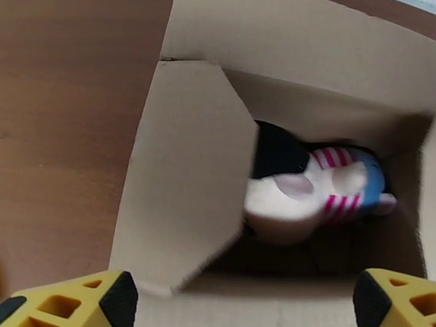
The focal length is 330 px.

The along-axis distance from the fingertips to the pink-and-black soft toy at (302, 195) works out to 11.7 centimetres.
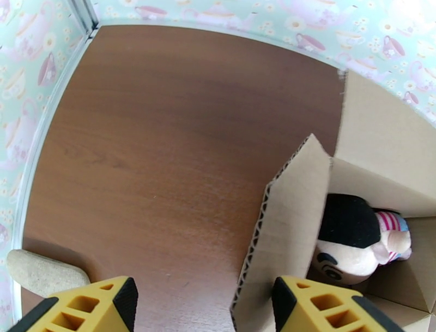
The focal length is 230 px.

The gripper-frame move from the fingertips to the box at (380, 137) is 13.9 centimetres to the right, 4.5 centimetres up and 8.0 centimetres forward.
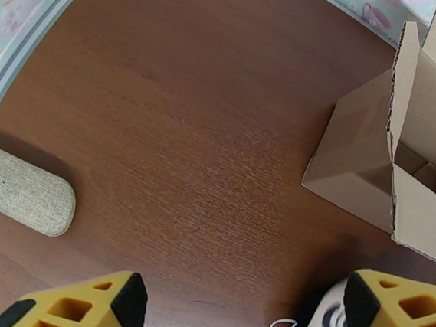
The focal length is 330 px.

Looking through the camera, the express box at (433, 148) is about 42.1 centimetres away.
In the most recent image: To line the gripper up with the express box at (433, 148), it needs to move 27.6 centimetres to the right.
